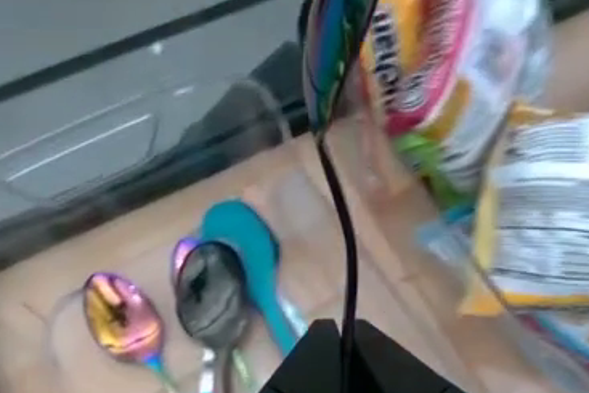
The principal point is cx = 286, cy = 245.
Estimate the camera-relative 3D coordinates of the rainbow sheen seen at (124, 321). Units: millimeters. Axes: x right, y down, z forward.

(-87, 40, 278)

